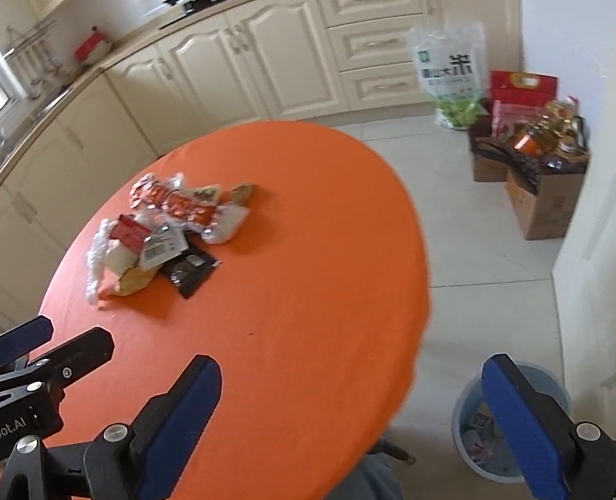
How far from the camera would you say the spot at pixel <320, 3> is?
A. 4353 mm B. 8086 mm C. 1261 mm D. 2343 mm
C
Which of these is closer to the viewer: the spot at pixel <517, 278> or the spot at pixel <313, 275>?
A. the spot at pixel <517, 278> B. the spot at pixel <313, 275>
B
At what distance from the camera does the spot at pixel <518, 52> appear?
A. 1180 mm B. 144 mm C. 586 mm D. 291 mm
A
Tell me the distance from the viewpoint to the spot at pixel <318, 110>.
A. 3083 mm B. 1743 mm
B
i need the depth for the spot at pixel <532, 255>
A. 554 mm B. 1030 mm
B
